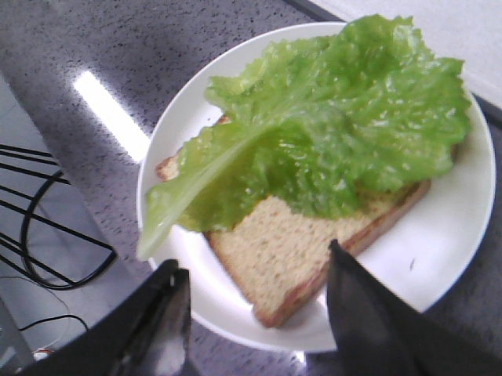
**need to line the fingers up with the lettuce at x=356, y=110, which way, left or right?**
Right.

**In the direction the gripper is pointing, how far off is the lettuce?**
About 8 centimetres.

**up/down in my cam frame to face the lettuce**
Up.

